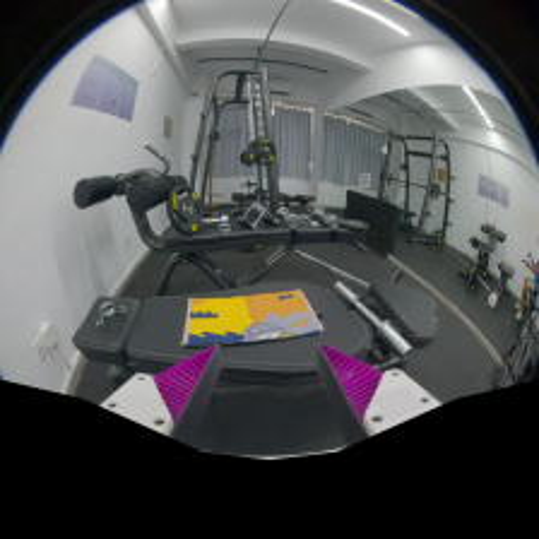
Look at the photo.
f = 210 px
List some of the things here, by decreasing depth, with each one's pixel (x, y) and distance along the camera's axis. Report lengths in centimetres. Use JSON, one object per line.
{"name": "gray curtain", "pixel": [350, 150], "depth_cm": 457.6}
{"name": "gray curtain", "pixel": [292, 128], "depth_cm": 417.8}
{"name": "black flat panel", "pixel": [381, 217], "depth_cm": 248.8}
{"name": "black weight plate", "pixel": [261, 152], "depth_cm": 206.2}
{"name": "black weight bench", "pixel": [186, 249], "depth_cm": 96.8}
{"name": "black weight plate", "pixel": [184, 208], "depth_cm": 96.1}
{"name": "black weight bench", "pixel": [147, 338], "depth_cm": 47.0}

